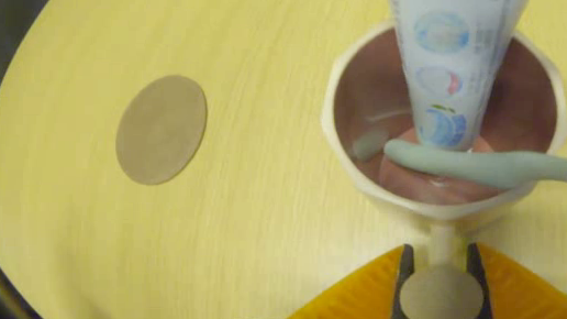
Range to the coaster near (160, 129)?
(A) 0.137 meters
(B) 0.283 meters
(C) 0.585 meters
(B) 0.283 meters
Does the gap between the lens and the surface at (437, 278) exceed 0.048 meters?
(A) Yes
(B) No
(A) Yes
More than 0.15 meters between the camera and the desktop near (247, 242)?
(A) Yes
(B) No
(A) Yes
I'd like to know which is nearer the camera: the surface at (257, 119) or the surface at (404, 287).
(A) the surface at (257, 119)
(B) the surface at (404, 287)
(B) the surface at (404, 287)
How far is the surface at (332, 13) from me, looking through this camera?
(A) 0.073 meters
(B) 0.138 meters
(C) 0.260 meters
(C) 0.260 meters
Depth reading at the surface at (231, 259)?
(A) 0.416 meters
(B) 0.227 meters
(B) 0.227 meters
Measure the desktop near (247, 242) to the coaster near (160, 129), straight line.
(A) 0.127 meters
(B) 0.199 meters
(A) 0.127 meters
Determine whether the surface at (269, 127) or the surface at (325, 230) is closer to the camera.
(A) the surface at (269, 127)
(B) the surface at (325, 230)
(B) the surface at (325, 230)
